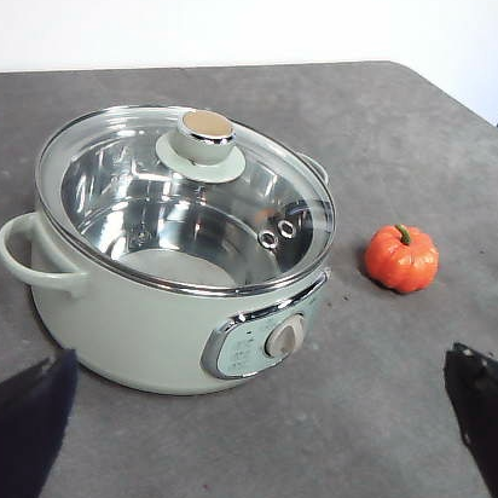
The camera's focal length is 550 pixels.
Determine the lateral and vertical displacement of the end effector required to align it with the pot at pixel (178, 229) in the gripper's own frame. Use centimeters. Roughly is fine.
Left: 9 cm, down: 10 cm
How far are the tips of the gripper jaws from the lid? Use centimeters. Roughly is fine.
42 cm
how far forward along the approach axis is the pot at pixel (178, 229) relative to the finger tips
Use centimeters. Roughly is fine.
42 cm
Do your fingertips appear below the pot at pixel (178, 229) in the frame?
Yes
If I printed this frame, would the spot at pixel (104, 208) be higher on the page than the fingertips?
Yes
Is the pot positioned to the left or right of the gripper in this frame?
Left
